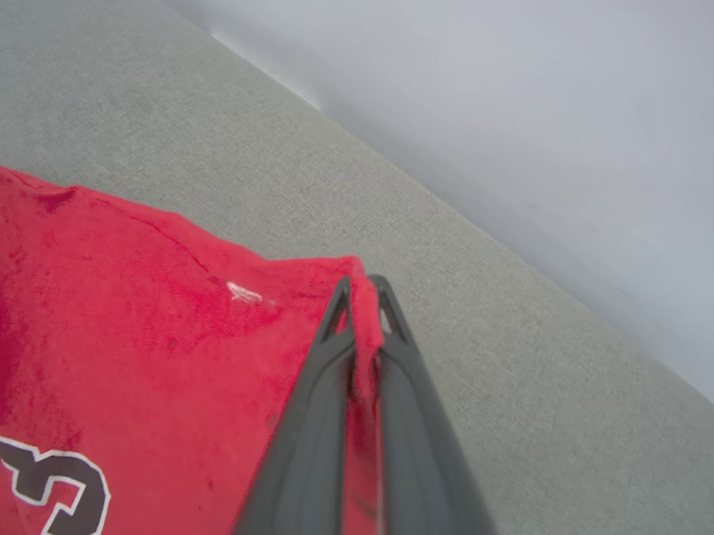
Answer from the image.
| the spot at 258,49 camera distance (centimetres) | 58 |
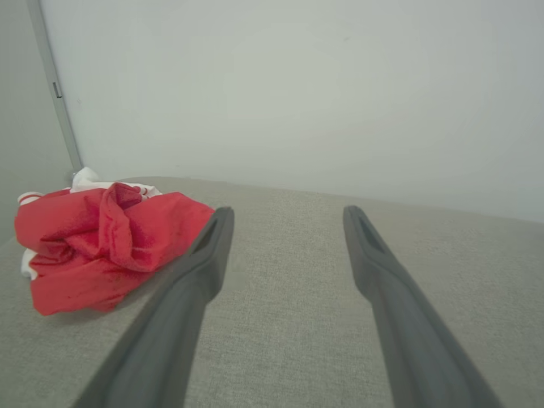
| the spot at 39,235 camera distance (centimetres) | 24 |
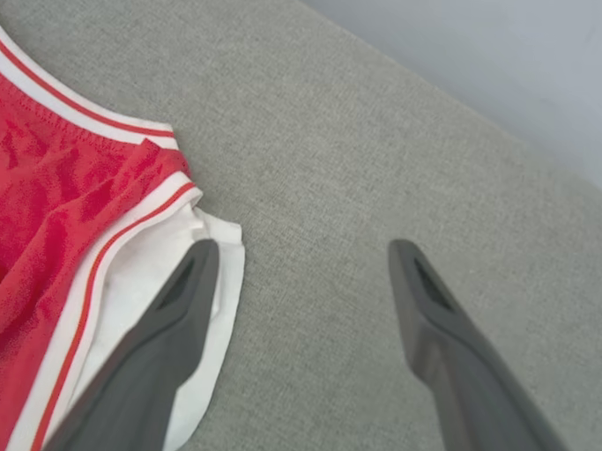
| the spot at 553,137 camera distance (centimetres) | 47 |
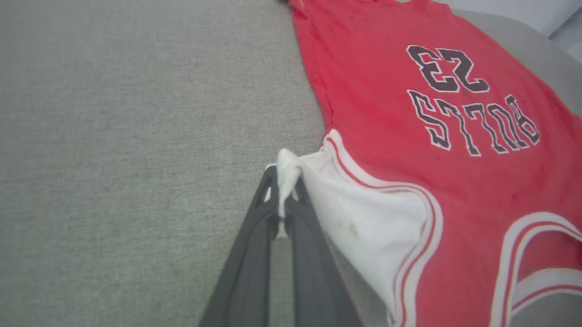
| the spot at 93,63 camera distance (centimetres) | 20 |
